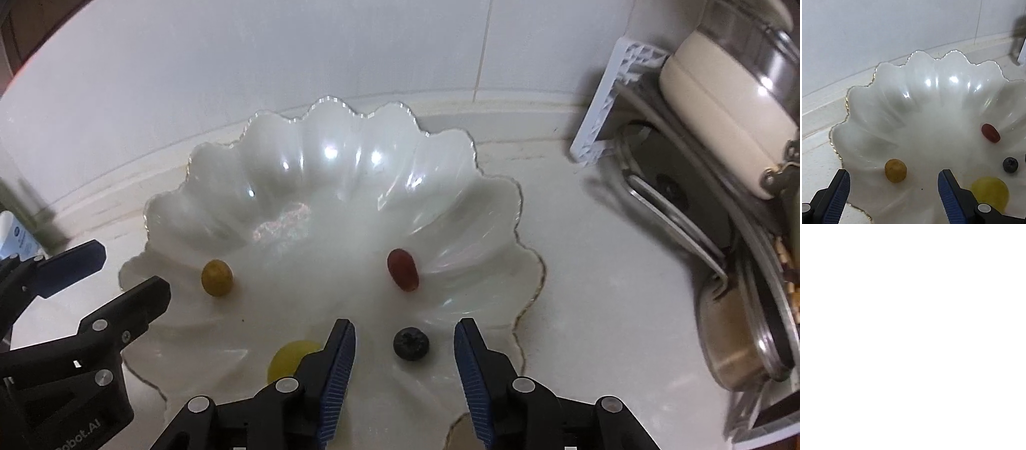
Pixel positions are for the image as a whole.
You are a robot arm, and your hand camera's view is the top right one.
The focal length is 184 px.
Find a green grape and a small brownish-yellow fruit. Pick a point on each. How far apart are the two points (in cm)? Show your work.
Green grape: pixel (992, 192), depth ≈ 16.0 cm
Small brownish-yellow fruit: pixel (895, 170), depth ≈ 20.5 cm
Offset across the image ≈ 10.1 cm
Depth offset = 20.5 − 16.0 = 4.5 cm
Straight-line distance = √(offset across the image² + depth offset²) = √(10.1² + 4.5²) = 11.1 cm
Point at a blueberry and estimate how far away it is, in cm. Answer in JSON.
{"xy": [1011, 164], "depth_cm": 20.4}
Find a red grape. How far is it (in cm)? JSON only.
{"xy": [990, 133], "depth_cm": 23.5}
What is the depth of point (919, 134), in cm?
26.0
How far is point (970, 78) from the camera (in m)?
0.268
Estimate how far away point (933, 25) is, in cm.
25.4
